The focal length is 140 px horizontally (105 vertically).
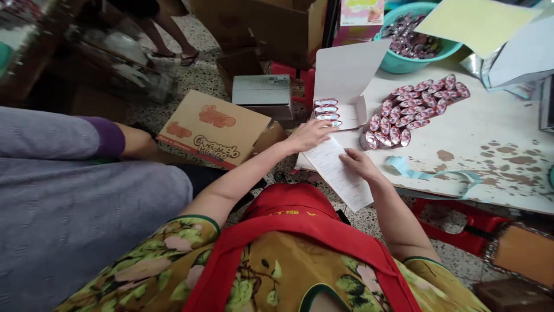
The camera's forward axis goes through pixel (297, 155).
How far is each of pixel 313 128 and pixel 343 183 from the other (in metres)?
0.226

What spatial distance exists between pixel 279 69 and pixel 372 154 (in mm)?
900

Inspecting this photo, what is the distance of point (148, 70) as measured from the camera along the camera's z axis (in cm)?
114.3

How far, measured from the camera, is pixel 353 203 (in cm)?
39.4

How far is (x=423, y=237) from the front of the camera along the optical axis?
0.274m

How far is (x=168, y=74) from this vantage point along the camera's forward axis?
1310mm

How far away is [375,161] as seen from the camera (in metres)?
0.567

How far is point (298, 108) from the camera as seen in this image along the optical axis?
121.5cm

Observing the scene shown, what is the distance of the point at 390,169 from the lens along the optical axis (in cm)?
56.2

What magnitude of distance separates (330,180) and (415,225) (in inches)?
8.35

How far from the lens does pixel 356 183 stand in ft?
1.295

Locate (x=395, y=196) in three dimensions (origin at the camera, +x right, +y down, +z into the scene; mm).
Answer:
(226, 125, 313)

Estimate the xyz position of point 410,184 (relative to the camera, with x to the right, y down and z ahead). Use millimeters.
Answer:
(457, 154, 547)

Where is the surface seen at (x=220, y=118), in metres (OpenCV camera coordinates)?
(-0.303, -0.193, 0.539)

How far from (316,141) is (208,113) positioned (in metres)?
0.492

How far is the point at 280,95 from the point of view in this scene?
2.407 feet
